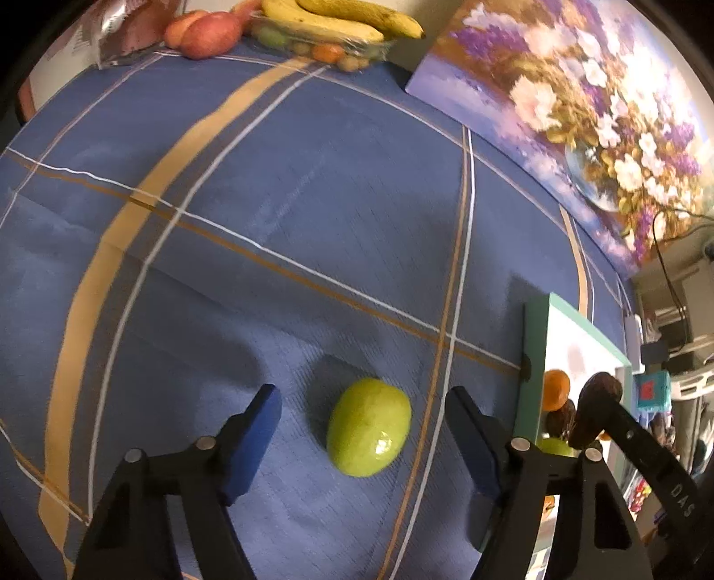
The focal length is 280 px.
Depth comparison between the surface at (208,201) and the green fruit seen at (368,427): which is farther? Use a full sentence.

From the camera's viewpoint, the farther of the surface at (208,201) and the green fruit seen at (368,427) is the surface at (208,201).

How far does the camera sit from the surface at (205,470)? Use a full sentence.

From the lens, the surface at (205,470) is about 0.058 m away.

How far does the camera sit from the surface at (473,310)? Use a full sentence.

Relative to the camera, the surface at (473,310) sits at a depth of 0.193 m.

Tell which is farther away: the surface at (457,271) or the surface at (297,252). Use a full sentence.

Ranking the surface at (457,271) and the surface at (297,252) by depth, the farther comes out as the surface at (457,271).

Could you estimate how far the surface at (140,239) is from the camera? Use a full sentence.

In camera coordinates, the surface at (140,239) has a depth of 0.121 m.

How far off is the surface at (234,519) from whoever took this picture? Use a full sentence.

The surface at (234,519) has a depth from the camera of 0.104 m.

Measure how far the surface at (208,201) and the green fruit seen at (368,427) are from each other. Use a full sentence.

The green fruit seen at (368,427) lies at a distance from the surface at (208,201) of about 0.159 m.

